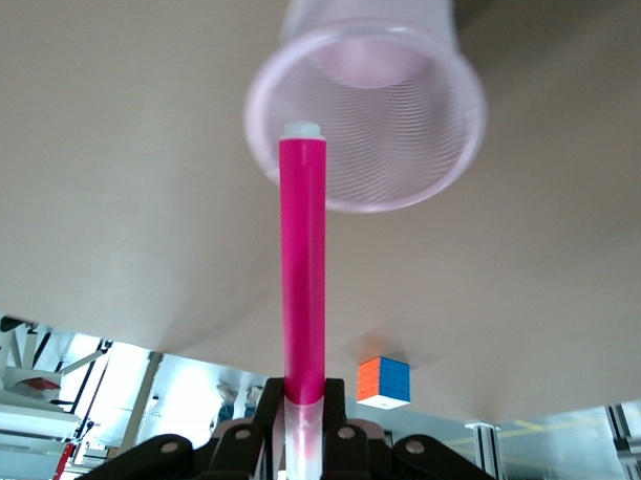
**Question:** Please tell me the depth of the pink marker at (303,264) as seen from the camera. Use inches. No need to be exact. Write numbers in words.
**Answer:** Five inches

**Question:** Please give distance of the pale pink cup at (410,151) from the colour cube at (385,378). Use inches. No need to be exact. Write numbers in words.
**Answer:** Nineteen inches

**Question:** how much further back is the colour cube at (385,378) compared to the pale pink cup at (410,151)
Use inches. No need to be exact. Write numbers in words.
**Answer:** Sixteen inches

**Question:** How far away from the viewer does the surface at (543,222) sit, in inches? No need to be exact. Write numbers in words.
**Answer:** Thirteen inches

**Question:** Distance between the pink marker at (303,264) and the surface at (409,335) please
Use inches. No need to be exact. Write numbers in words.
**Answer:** Eighteen inches

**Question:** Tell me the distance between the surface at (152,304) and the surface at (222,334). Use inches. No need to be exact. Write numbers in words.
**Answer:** Five inches

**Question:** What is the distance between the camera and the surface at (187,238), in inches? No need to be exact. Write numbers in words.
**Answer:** Sixteen inches

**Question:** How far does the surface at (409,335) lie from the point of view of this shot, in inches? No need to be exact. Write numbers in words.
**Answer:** Twenty-two inches

